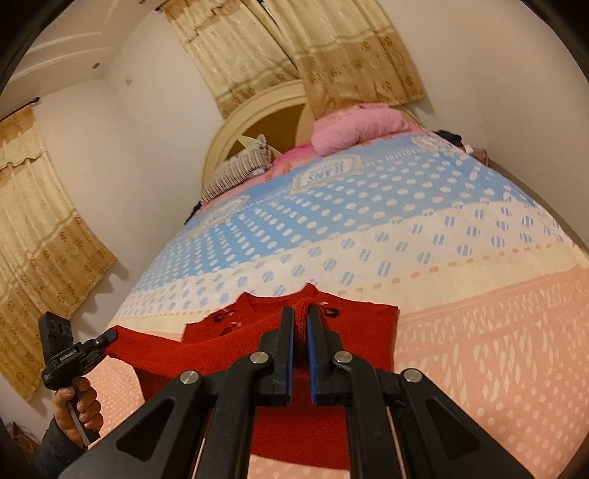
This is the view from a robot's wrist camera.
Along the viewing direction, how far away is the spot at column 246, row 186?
1379 millimeters
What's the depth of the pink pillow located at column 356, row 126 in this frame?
1027 millimeters
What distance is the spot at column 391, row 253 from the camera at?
391 millimeters
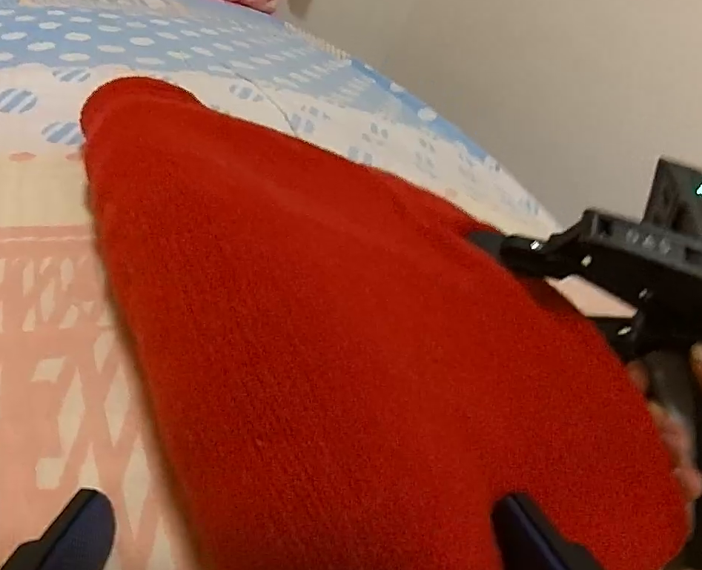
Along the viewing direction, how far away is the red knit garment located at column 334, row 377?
107 millimeters
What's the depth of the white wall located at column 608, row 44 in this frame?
1079 millimeters
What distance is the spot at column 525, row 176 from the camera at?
1407 millimeters
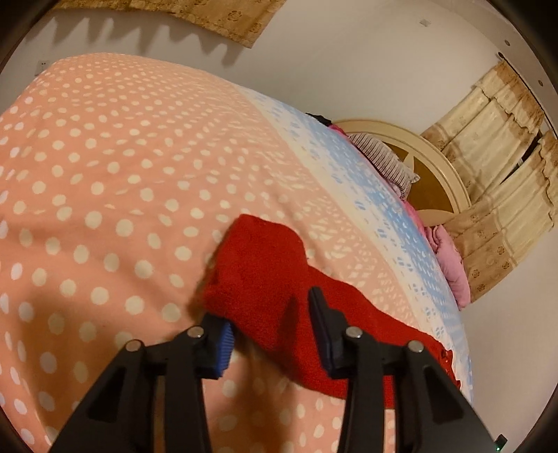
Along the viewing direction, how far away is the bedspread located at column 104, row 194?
97 millimeters
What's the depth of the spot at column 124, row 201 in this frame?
104 millimeters
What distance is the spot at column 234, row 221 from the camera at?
154 millimeters
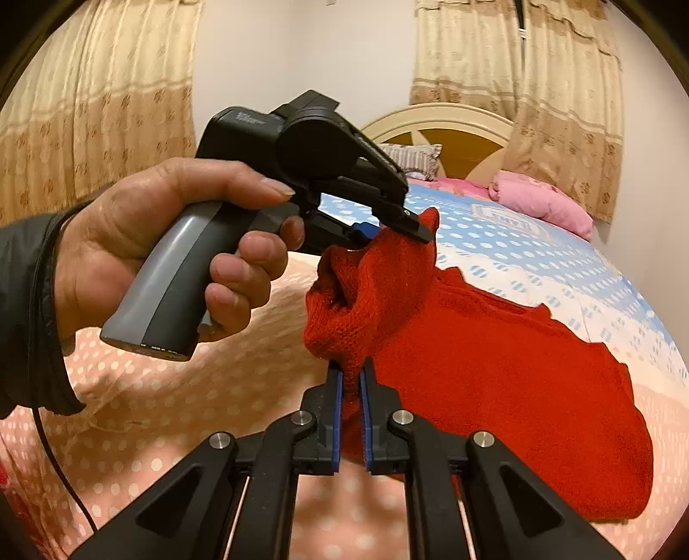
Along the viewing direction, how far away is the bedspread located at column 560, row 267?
466 millimeters
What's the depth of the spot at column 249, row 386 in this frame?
188 millimeters
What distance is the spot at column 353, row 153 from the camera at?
125 millimeters
